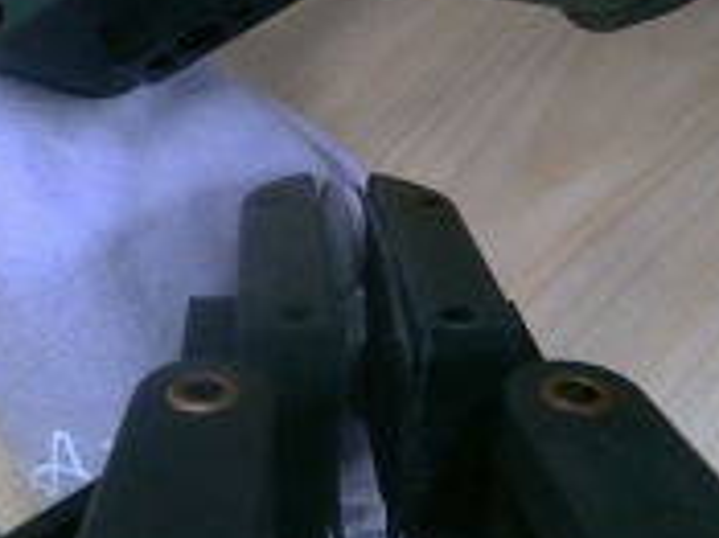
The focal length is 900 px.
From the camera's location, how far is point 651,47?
6.56 inches

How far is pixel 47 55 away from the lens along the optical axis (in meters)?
0.089

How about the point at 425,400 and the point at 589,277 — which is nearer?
the point at 425,400

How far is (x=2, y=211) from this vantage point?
0.264 feet

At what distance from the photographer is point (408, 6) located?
15.0cm

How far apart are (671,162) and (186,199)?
10.4 centimetres

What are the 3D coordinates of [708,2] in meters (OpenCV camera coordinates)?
(0.066, -0.051, 0.174)

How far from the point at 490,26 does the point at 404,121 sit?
2.5 centimetres

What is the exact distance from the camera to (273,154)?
0.098 m

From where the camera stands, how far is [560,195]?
0.154 m

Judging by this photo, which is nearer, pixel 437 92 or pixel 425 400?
pixel 425 400

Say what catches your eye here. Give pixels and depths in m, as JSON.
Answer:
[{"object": "cloth", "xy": [63, 219], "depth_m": 0.082}]

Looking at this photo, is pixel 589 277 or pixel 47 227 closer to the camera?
pixel 47 227

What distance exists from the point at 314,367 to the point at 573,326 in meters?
0.088

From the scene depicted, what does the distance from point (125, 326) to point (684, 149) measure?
4.58 inches

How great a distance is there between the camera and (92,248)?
8.3 centimetres

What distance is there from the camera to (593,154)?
15.8 centimetres

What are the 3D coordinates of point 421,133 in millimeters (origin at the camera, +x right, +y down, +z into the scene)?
(10, -22, 147)
